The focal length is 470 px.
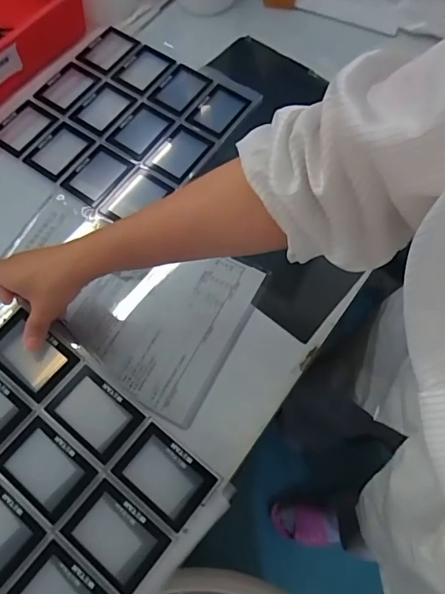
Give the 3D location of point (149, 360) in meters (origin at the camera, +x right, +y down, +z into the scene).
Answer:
(-0.086, 0.074, 0.535)

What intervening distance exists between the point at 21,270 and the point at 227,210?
20.3 cm

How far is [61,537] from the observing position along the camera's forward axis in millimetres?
418

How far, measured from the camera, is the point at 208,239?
0.41 metres

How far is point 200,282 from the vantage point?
56.3 cm

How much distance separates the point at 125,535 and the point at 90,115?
0.55m

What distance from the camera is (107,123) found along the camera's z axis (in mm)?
661

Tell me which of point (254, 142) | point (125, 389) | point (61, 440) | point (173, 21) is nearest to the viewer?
point (254, 142)

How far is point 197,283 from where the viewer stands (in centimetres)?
56.2

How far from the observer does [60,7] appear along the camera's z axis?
25.84 inches

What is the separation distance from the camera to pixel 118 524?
1.399ft

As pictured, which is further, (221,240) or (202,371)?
(202,371)

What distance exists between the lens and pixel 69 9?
0.67 meters

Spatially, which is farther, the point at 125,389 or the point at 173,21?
the point at 173,21

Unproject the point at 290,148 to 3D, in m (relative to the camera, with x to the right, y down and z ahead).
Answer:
(0.047, -0.105, 0.334)

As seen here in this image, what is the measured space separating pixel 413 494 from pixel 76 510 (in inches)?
12.54

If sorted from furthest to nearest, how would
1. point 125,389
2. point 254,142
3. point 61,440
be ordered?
point 125,389 → point 61,440 → point 254,142

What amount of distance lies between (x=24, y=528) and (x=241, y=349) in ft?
0.94

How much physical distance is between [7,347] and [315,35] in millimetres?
704

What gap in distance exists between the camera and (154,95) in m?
0.69

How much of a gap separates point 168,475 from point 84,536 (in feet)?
0.30

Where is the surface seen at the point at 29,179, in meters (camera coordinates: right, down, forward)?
(-0.263, -0.159, 0.622)

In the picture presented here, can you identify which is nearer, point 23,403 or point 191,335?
point 23,403
